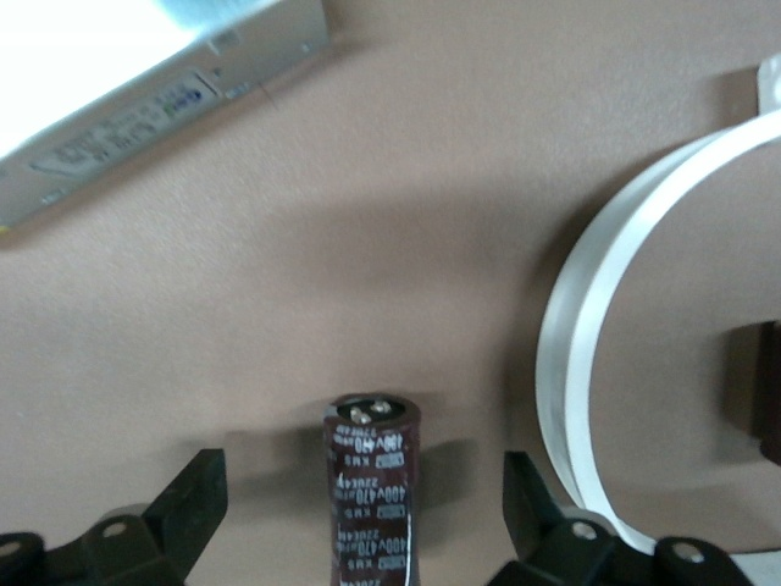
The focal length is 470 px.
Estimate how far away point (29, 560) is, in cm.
9.7
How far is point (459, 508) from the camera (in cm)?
16.5
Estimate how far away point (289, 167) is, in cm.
14.7
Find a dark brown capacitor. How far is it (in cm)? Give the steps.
Position in the image: (372, 488)
Opposite edges: (328, 488), (415, 488)
Size in pixels = 415 - 328 = 87 px
True size ~ 2.4 cm
Depth = focal length * true size / size in pixels = 470 * 2.4 / 87 = 13.0 cm
